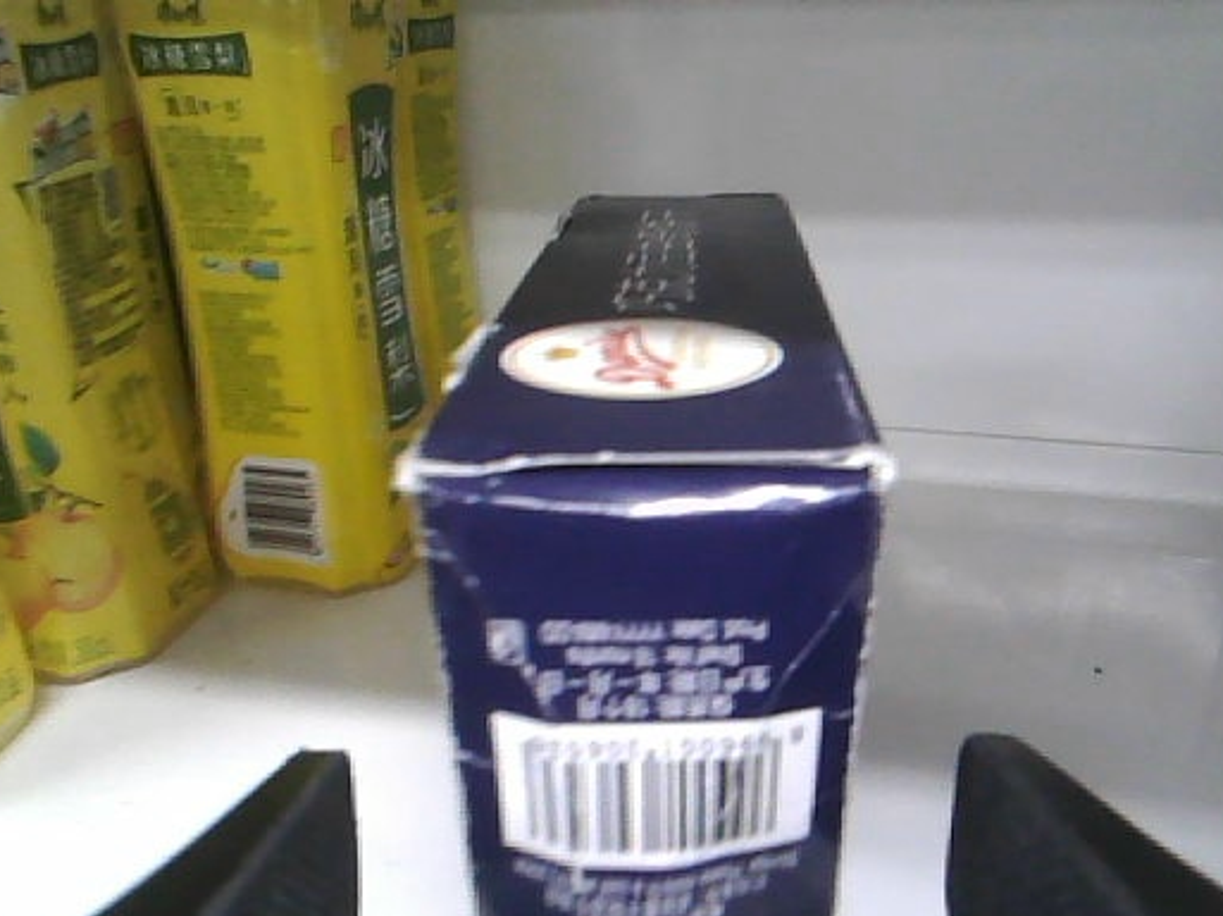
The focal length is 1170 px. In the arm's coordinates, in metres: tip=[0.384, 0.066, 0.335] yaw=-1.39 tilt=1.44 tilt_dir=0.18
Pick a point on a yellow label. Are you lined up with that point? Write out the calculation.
Yellow label: pixel (20, 227)
Going straight down, the gripper lands at: (648, 827)
Error right in the picture ≈ -0.136 m
Error up in the picture ≈ 0.170 m
Picture right, in the arm's axes = (cos(yaw), sin(yaw)) = (cos(-1.39), sin(-1.39)) = (0.180, -0.984)
Picture up, in the arm's axes = (-sin(yaw), cos(yaw)) = (0.984, 0.180)
Move = error right * picture right + error up * picture up = -0.136 * (0.180, -0.984) + 0.170 * (0.984, 0.180) = (0.143, 0.164) m
New position = tip + move = (0.384, 0.066) + (0.143, 0.164) = (0.527, 0.230) m
Distance to move = sqrt(0.143^2 + 0.164^2) = 0.218 m
Lined up (within 0.02 m)? 0.218 >= 0.02, so no
